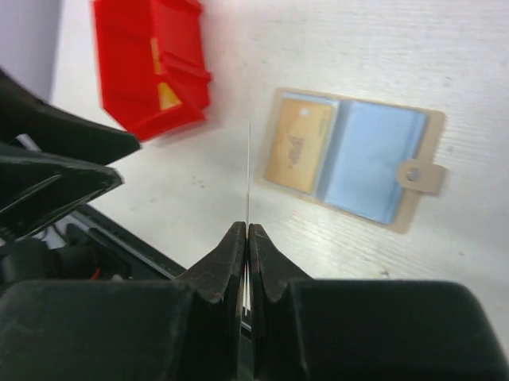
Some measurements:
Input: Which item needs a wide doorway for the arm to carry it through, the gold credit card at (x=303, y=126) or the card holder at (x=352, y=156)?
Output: the card holder
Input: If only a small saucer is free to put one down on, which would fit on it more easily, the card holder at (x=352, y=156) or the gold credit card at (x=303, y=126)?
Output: the gold credit card
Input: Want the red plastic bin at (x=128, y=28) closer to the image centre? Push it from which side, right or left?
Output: left
